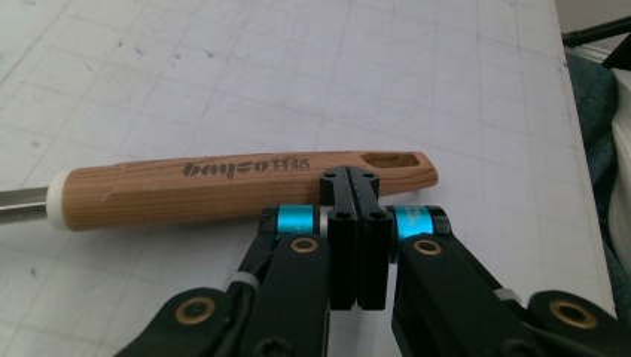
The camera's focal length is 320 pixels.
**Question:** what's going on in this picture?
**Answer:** a robot gripper is over a pale surface with faint grid lines, right by the wood-look handle of some tool or utensil whose other end is out of view.

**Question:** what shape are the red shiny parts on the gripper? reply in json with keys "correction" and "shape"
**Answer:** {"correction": "the shiny parts are bright blue, not red", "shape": "short cylinders"}

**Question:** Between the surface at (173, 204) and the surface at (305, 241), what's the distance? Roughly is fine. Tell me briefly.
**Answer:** That's roughly 0.05 meters.

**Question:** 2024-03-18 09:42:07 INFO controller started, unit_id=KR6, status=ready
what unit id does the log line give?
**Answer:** it's KR6

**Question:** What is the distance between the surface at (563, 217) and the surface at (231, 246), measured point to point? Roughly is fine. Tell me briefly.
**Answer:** Around 0.13 meters, point to point.

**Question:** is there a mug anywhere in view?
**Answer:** no, there's no mug in view.

